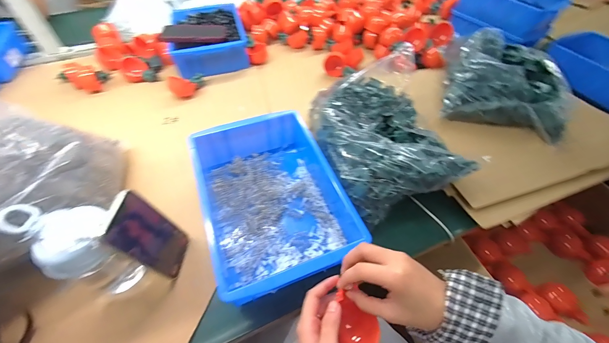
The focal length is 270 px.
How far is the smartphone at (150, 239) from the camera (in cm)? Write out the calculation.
Opposite edges: (109, 210), (185, 253)
Actual size parallel to the image plane ≈ 11.9 cm
Size in pixels = √((185 - 109)² + (253 - 210)²) = 87 px
Depth = focal length · actual size / size in pixels = 270 · 11.9 / 87 = 36.9 cm
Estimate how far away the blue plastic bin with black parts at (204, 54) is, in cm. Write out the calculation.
Opposite edges: (169, 44), (247, 44)
Actual size parallel to the image plane ≈ 23.5 cm
Size in pixels = 247 - 169 = 78 px
Depth = focal length · actual size / size in pixels = 270 · 23.5 / 78 = 81.3 cm
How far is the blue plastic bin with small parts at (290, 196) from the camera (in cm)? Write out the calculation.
Opposite edges: (234, 122), (299, 280)
Actual size parallel to the image plane ≈ 28.2 cm
Size in pixels = √((299 - 234)² + (280 - 122)²) = 171 px
Depth = focal length · actual size / size in pixels = 270 · 28.2 / 171 = 44.5 cm
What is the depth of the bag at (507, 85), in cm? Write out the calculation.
Opposite edges: (444, 67), (571, 98)
Actual size parallel to the image plane ≈ 29.8 cm
Size in pixels = √((571 - 444)² + (98 - 67)²) = 131 px
Depth = focal length · actual size / size in pixels = 270 · 29.8 / 131 = 61.4 cm
